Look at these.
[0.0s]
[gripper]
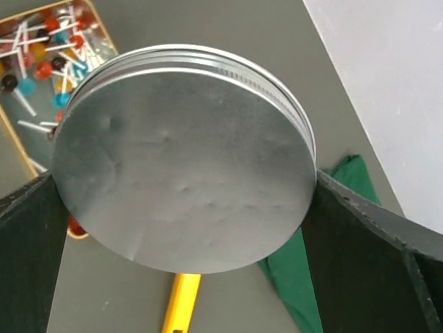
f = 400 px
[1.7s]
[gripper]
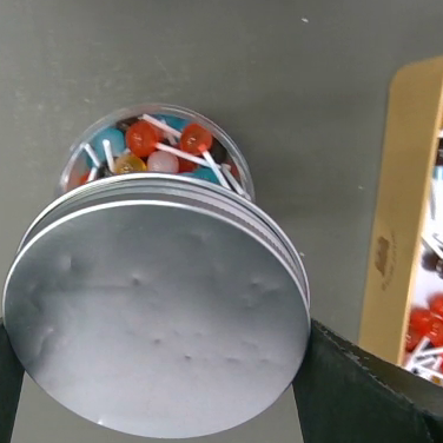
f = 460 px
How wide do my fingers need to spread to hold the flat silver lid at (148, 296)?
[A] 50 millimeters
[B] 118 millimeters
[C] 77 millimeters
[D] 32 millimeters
C
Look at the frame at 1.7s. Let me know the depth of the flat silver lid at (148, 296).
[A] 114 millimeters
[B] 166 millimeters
A
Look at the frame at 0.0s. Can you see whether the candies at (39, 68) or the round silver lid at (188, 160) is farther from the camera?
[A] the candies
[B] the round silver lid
A
